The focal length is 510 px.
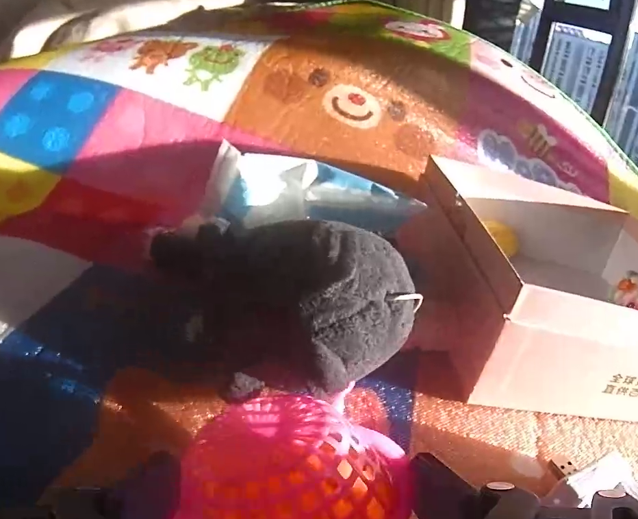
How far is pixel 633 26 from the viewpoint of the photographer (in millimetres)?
2170

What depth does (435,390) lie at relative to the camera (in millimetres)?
236

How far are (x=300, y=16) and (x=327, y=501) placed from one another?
0.697 m

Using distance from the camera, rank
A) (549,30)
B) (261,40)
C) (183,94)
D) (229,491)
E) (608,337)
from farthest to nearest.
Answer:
(549,30), (261,40), (183,94), (608,337), (229,491)

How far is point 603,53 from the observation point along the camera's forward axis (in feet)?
7.917

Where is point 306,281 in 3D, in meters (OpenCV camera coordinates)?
(-0.004, 0.007, 0.176)

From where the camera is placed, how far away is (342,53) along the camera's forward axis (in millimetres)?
478

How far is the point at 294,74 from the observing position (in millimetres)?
445

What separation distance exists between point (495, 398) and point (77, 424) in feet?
0.618

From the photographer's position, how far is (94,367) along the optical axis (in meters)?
0.206

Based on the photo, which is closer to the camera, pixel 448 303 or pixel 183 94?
pixel 448 303

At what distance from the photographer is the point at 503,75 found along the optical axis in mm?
537

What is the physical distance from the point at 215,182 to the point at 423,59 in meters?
0.327

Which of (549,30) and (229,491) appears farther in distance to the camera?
(549,30)

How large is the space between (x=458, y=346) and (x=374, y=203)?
0.089m

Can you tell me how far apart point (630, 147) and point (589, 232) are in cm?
261.7

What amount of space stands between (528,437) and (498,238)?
196mm

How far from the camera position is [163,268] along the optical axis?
0.287 m

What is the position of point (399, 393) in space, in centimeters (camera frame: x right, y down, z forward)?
(3.8, 6.1, 23.1)

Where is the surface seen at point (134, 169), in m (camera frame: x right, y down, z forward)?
(-0.144, -0.074, 0.385)

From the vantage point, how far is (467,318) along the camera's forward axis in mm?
247

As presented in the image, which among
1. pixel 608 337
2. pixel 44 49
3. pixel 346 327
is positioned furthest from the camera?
pixel 44 49

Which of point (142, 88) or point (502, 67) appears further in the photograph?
point (502, 67)
